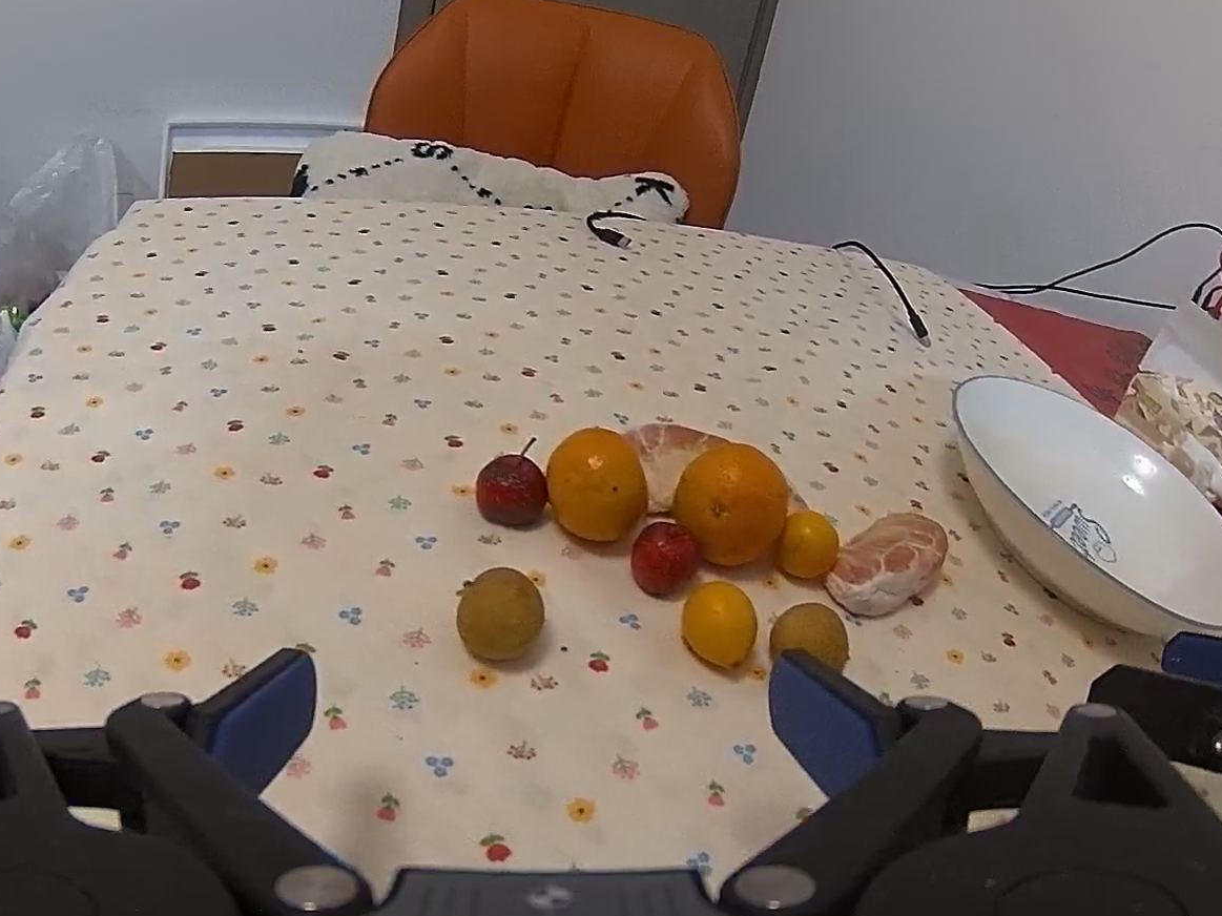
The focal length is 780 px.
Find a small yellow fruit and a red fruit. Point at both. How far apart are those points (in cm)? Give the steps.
Small yellow fruit: pixel (716, 623), depth ~ 23.5 cm
Red fruit: pixel (663, 552), depth ~ 25.7 cm
Gap across the image ~ 2.4 cm
Depth gap = 25.7 - 23.5 = 2.2 cm
Straight-line distance = sqrt(gap across the image**2 + depth gap**2) = sqrt(2.4**2 + 2.2**2) = 3.3 cm
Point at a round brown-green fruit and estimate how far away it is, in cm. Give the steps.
Position in the image: (500, 608)
Opposite edges: (500, 567), (500, 661)
Size in pixels = 661 - 567 = 94 px
Real size ~ 2.7 cm
Depth = focal length * real size / size in pixels = 780 * 2.7 / 94 = 22.4 cm
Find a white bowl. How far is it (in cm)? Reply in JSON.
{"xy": [1101, 518], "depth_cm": 36.2}
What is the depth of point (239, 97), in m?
1.474
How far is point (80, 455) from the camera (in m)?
0.261
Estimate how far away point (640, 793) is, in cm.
19.9
